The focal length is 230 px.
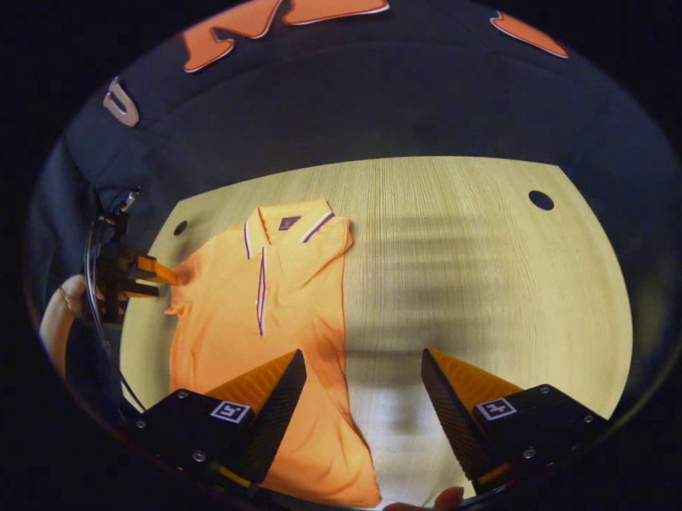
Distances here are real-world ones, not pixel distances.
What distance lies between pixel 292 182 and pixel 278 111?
0.613 feet

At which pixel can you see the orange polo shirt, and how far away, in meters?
(257, 312), 0.304 meters

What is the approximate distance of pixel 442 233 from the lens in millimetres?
306

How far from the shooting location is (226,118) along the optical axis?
0.342m

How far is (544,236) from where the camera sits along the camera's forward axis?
0.250 meters

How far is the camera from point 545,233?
25.2 cm

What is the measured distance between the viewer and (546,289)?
8.24 inches

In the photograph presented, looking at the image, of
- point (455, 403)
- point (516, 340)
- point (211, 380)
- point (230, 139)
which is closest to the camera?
point (455, 403)

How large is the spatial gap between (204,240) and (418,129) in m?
0.516

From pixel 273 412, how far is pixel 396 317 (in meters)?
0.203

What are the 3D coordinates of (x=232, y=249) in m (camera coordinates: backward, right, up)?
(-0.392, -0.202, 0.014)

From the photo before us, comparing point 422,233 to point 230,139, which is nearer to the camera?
point 422,233

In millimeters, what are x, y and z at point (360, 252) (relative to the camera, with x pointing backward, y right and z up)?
(-324, 28, 5)

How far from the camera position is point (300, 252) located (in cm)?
33.8

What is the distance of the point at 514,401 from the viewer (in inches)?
2.12

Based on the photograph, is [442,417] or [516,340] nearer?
[442,417]

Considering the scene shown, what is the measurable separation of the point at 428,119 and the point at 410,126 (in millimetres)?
40

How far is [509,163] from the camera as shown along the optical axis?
35.7 centimetres
